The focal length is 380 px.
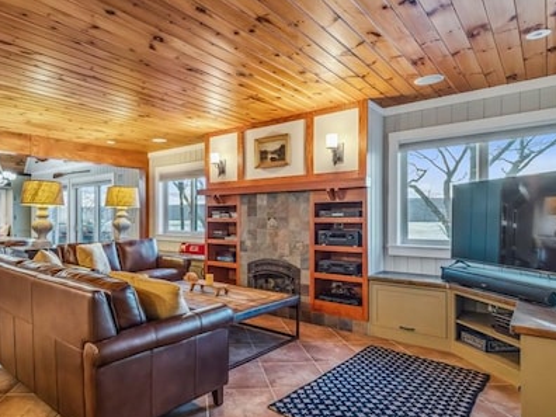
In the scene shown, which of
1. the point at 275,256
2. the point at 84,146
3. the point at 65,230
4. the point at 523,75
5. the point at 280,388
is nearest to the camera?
the point at 280,388

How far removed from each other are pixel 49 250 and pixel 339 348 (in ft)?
10.9

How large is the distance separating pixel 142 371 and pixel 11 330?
3.71 ft

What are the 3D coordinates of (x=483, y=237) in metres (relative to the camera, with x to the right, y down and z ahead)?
(1.69, 0.26, 3.54)

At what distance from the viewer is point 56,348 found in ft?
6.02

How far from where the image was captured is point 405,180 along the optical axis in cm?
451

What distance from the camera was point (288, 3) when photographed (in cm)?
221

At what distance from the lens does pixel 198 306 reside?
8.36 feet

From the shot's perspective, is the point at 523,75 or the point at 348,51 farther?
the point at 523,75

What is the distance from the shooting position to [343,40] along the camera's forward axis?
2.73m

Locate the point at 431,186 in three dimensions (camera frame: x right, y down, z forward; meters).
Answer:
(1.57, -0.22, 4.37)

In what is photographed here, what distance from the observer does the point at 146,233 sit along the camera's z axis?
21.2 feet

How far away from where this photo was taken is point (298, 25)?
2.47 m

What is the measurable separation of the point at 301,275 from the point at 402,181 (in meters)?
1.52

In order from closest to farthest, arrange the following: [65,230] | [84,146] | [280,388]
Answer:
[280,388]
[84,146]
[65,230]

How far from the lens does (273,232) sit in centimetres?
468

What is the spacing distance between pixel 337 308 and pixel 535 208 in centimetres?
196

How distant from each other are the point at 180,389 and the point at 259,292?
1764 mm

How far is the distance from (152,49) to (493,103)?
3167 millimetres

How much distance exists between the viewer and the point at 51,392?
6.21 feet

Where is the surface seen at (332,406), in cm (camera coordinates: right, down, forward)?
(33, 128, 247)

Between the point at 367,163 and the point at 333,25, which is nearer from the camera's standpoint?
the point at 333,25

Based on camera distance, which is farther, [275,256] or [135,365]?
[275,256]
